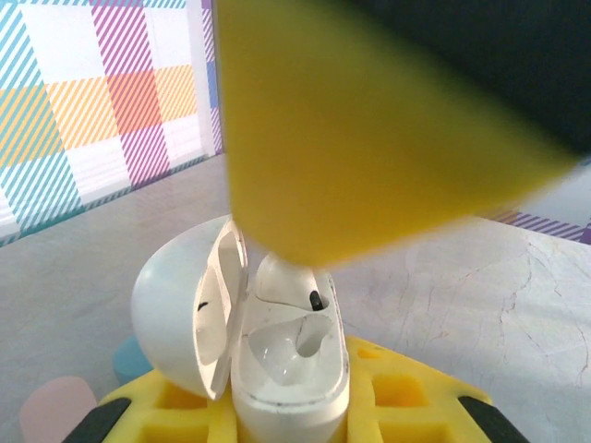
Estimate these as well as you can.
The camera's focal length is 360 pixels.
The open white case near x=286, y=369 is less than 4 centimeters from camera, true? Write 1 for yes and 0 for no.
Answer:
0
Say whether the spot at x=536, y=315 is located less than 20 centimeters from the camera that shot this. Write 1 for yes and 0 for no.
Answer:
0
Along the viewing direction, how far away is the spot at x=170, y=128?
Answer:
About 65.4 centimeters.
What's the range from the camera to the spot at x=88, y=191?
Answer:
54.5 centimeters or so.
Is the gap between the camera and the spot at x=54, y=369 smaller than 38 centimeters? Write 1 for yes and 0 for no.
Answer:
1
please estimate depth for the spot at x=195, y=54
Answer:
66.0 centimeters, roughly.
Please tell me the depth of the spot at x=368, y=375 as seen from the camera.
Answer:
I'd estimate 6.7 centimeters.
